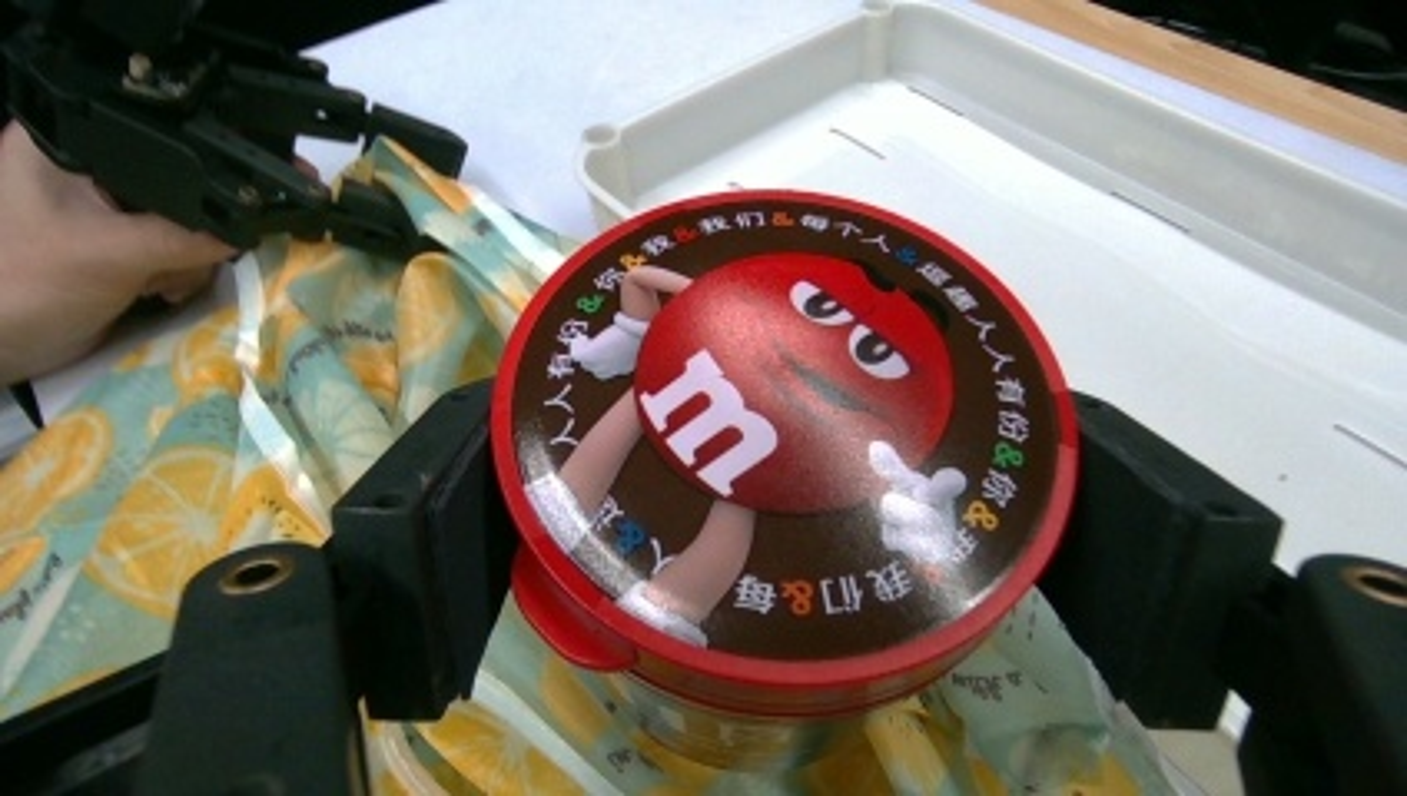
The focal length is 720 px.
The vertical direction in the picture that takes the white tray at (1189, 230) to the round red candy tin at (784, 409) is down.
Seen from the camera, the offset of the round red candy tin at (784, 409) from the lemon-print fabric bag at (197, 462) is 14.0 cm to the right, 1.6 cm up and 10.3 cm back.
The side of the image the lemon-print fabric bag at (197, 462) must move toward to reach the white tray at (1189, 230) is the right.
